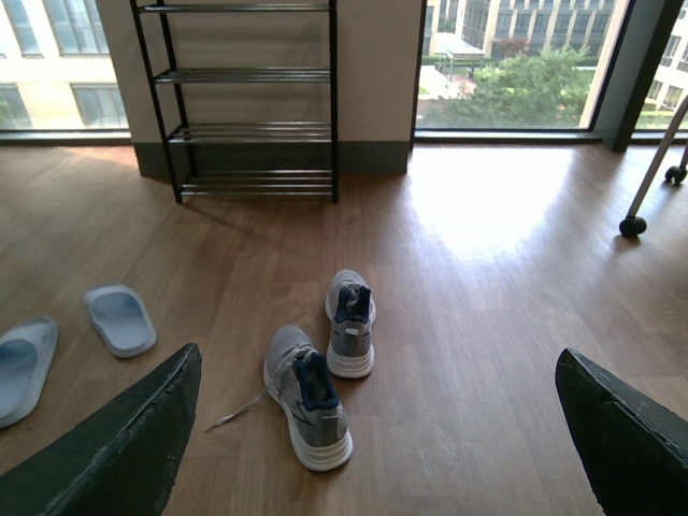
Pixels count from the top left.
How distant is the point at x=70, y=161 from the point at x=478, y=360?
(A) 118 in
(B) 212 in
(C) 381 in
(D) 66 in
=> D
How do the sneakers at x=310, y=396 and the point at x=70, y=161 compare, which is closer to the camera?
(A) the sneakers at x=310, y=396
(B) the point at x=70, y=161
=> A
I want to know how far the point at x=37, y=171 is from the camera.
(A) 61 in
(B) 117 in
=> A
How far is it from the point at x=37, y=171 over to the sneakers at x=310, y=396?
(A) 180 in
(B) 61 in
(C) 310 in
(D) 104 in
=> B
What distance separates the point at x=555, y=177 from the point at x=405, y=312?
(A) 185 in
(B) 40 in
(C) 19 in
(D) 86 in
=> B
